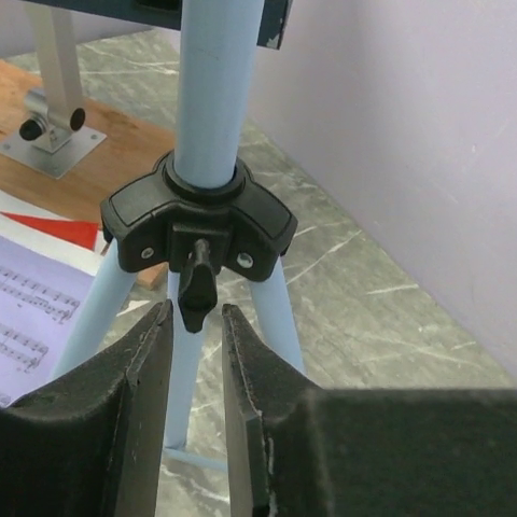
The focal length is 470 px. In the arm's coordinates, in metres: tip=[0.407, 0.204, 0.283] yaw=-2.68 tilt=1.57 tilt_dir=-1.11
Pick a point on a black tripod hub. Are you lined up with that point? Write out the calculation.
Black tripod hub: at (198, 215)
Where the gripper would land if it went straight down: (195, 315)
Error right in the picture ≈ -0.001 m
Error up in the picture ≈ 0.024 m
Picture right, in the arm's axes = (cos(yaw), sin(yaw)) = (cos(-2.68), sin(-2.68)) = (-0.895, -0.445)
Picture up, in the arm's axes = (-sin(yaw), cos(yaw)) = (0.445, -0.895)
Move = error right × picture right + error up × picture up = -0.001 × (-0.895, -0.445) + 0.024 × (0.445, -0.895) = (0.012, -0.021) m
Target = tip + move = (0.407, 0.204) + (0.012, -0.021) = (0.419, 0.183) m
Length of the move = √(0.012² + (-0.021)²) = 0.024 m
Lined up (within 0.02 m)? 0.024 ≥ 0.02, so no
